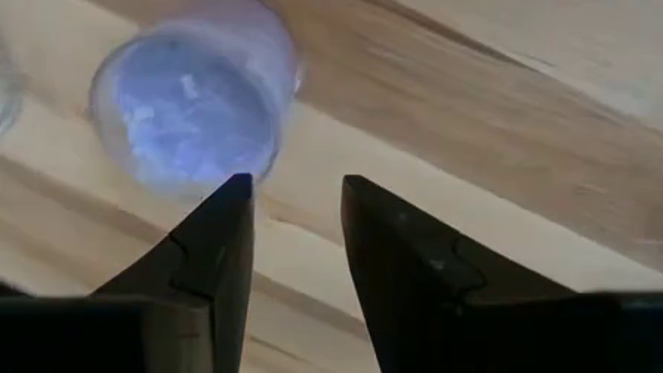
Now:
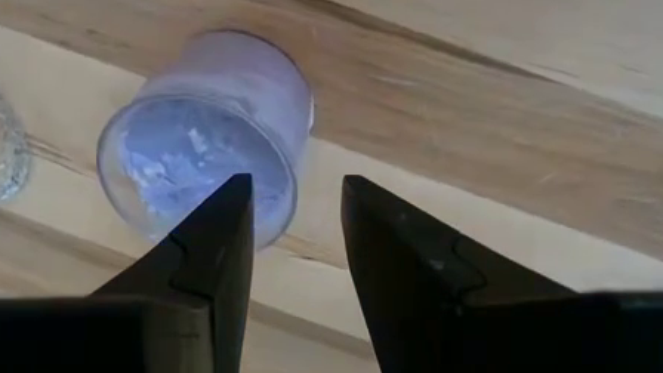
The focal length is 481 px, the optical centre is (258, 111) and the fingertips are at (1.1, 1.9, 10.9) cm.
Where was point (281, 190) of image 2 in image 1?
[262, 141]
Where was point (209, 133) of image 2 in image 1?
[201, 81]
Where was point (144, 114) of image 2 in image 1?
[140, 54]
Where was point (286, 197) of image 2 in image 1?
[267, 148]
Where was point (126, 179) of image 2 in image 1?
[117, 120]
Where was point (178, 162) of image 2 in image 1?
[168, 107]
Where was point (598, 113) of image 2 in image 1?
[569, 103]
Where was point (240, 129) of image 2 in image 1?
[231, 80]
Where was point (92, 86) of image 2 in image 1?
[88, 31]
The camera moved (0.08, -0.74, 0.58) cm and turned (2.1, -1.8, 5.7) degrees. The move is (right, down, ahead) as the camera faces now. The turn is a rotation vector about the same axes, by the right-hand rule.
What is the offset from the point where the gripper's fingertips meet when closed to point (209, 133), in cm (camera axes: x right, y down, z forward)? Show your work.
In image 1: (201, 81)
Lens distortion: small
Corrected for the turn = (201, 81) rotated by (-2.1, 1.8, -5.7) degrees = (215, 104)
Disparity in y = 104 − 133 = -29 px
Pixels from centre = 104 − 111 = -7 px
Depth = (focal length × move down − pixels from centre × move ahead) ÷ disparity = (481 × (-0.74) − (-7) × 0.58) ÷ (-29) = (-355.94 − (-4.06)) ÷ (-29) = -351.88 ÷ (-29) = 12.1 cm
Right of the camera = (x − centre x) × depth ÷ focal length = (209 − 258) × 12.1 ÷ 481 = -1.2 cm
Down from the camera = (y − centre y) × depth ÷ focal length = (133 − 111) × 12.1 ÷ 481 = 0.6 cm
From the fingertips = (right, down, depth) − fingertips = (-1.2, 0.6, 12.1) − (1.1, 1.9, 10.9) = (-2.3, -1.3, 1.2) cm
Between the fingers? no
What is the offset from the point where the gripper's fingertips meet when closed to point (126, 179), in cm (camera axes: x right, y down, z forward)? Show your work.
In image 1: (117, 120)
Lens distortion: small
Corrected for the turn = (117, 120) rotated by (-2.1, 1.8, -5.7) degrees = (135, 151)
Disparity in y = 151 − 179 = -28 px
Pixels from centre = 151 − 111 = 40 px
Depth = (focal length × move down − pixels from centre × move ahead) ÷ disparity = (481 × (-0.74) − 40 × 0.58) ÷ (-28) = (-355.94 − 23.2) ÷ (-28) = -379.14 ÷ (-28) = 13.5 cm
Right of the camera = (x − centre x) × depth ÷ focal length = (126 − 258) × 13.5 ÷ 481 = -3.7 cm
Down from the camera = (y − centre y) × depth ÷ focal length = (179 − 111) × 13.5 ÷ 481 = 1.9 cm
From the fingertips = (right, down, depth) − fingertips = (-3.7, 1.9, 13.5) − (1.1, 1.9, 10.9) = (-4.8, 0.0, 2.6) cm
Between the fingers? no
